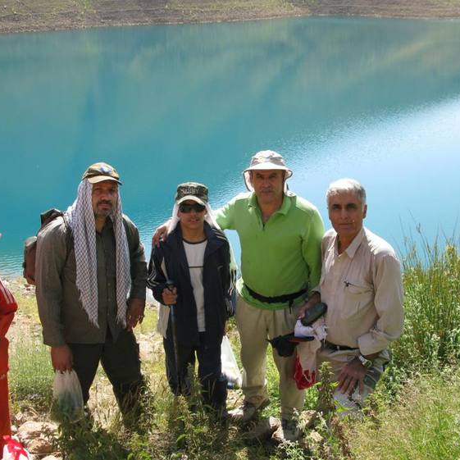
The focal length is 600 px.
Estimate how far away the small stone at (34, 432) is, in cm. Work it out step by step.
Edges: (17, 436), (56, 424)
Physical span ~ 20.1 cm
Span in the image = sqrt((56 - 17)**2 + (436 - 424)**2) = 41 px
Depth = focal length * physical span / span in the image = 600 * 20.1 / 41 = 294.1 cm
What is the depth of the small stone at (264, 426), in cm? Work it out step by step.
Edges: (245, 426), (280, 423)
Physical span ~ 18.0 cm
Span in the image = sqrt((280 - 245)**2 + (426 - 423)**2) = 35 px
Depth = focal length * physical span / span in the image = 600 * 18.0 / 35 = 308.6 cm
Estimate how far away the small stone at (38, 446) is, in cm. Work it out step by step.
Edges: (26, 446), (53, 446)
Physical span ~ 13.0 cm
Span in the image = 53 - 26 = 27 px
Depth = focal length * physical span / span in the image = 600 * 13.0 / 27 = 288.9 cm
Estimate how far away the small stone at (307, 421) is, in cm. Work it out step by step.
Edges: (305, 410), (305, 430)
Physical span ~ 10.2 cm
Span in the image = 430 - 410 = 20 px
Depth = focal length * physical span / span in the image = 600 * 10.2 / 20 = 306.0 cm
